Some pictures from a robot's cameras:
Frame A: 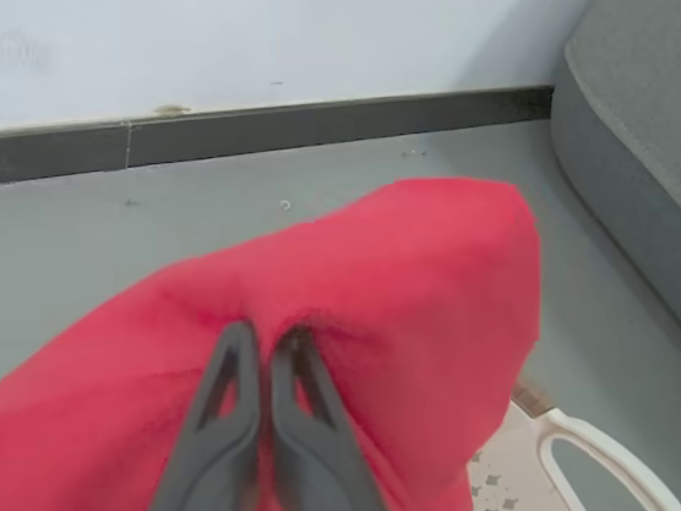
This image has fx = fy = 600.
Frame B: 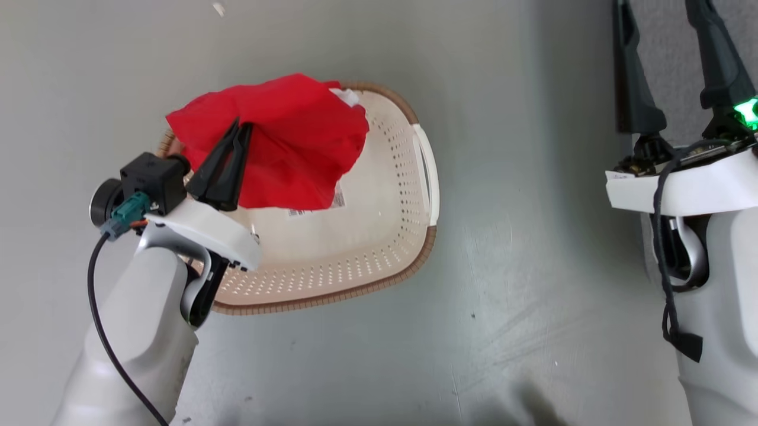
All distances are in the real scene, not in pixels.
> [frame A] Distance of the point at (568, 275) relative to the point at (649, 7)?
Around 8.5 inches.
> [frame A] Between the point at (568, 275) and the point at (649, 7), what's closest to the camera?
That would be the point at (649, 7).
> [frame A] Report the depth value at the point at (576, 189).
24.3 inches.
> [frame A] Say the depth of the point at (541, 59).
About 23.5 inches from the camera.
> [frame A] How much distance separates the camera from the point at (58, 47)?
I'd say 13.9 inches.
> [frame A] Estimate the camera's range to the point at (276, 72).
18.0 inches.
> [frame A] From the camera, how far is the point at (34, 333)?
About 14.1 inches from the camera.
